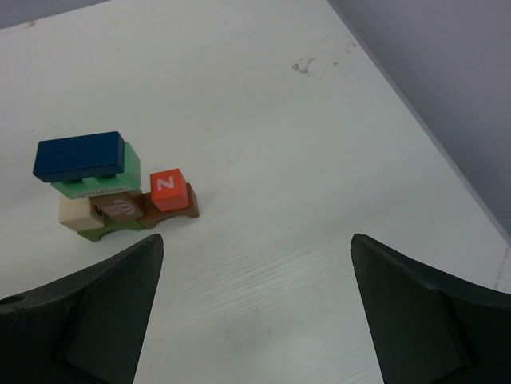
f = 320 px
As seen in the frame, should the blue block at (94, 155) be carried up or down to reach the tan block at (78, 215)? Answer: down
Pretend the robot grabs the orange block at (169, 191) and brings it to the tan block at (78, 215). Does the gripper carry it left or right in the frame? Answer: left
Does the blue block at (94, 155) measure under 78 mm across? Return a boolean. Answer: true
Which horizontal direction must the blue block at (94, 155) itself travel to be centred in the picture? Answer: right
